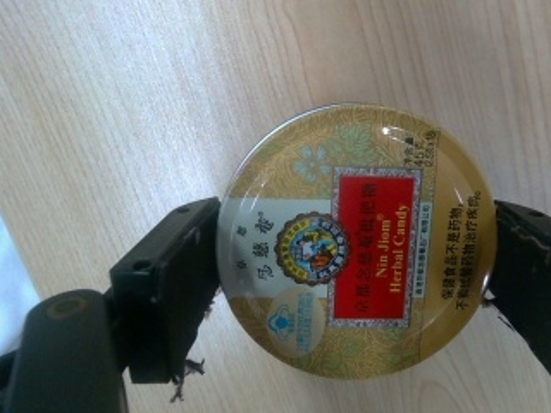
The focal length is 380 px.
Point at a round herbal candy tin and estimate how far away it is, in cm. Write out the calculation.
Pixel: (357, 241)
Opposite edges: (217, 241), (495, 241)
Size in the image = 495 - 217 = 278 px
Actual size ~ 6.1 cm
Depth = focal length * actual size / size in the image = 380 * 6.1 / 278 = 8.3 cm
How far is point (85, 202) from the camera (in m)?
0.128
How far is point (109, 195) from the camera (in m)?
0.128
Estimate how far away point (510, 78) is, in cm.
12.6
